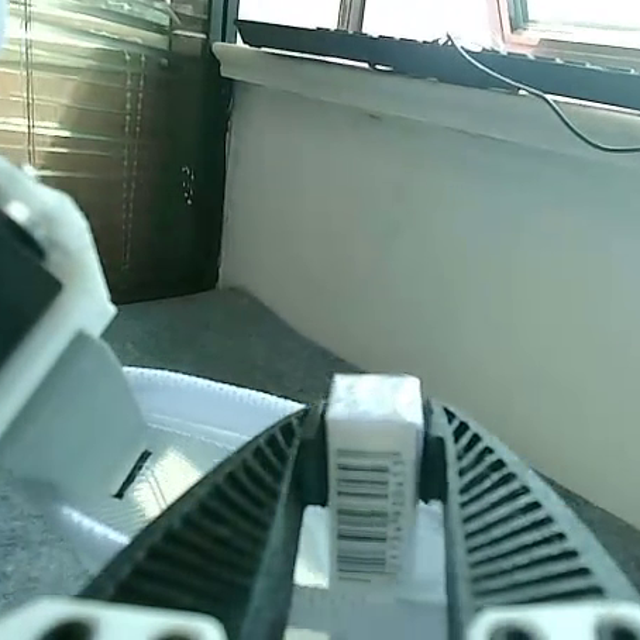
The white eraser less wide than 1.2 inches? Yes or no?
yes
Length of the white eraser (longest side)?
1.6 inches
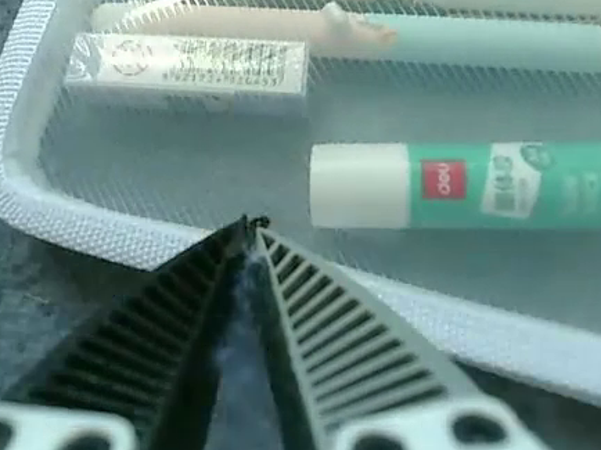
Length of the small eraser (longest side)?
2.5 inches
